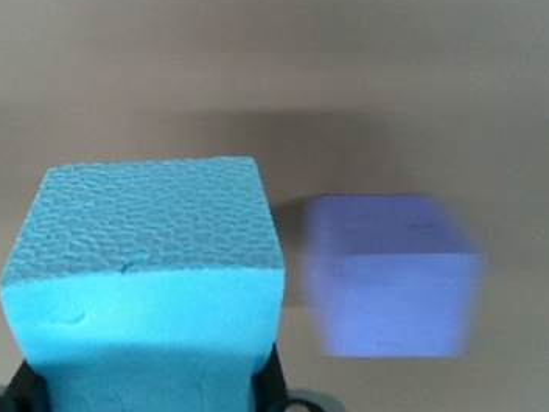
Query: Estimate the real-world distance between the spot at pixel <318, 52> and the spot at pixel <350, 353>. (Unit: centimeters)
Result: About 14.9 centimeters.
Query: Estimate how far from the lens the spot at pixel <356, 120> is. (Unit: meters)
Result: The camera is 0.317 meters from the spot at pixel <356, 120>.
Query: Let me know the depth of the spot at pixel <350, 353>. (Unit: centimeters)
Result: Close to 31.0 centimeters.
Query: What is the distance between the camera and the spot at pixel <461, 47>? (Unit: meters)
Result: I'd estimate 0.306 meters.
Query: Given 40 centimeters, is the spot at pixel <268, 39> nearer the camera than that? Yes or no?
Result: yes
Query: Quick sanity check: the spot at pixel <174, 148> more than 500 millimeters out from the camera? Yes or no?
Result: no
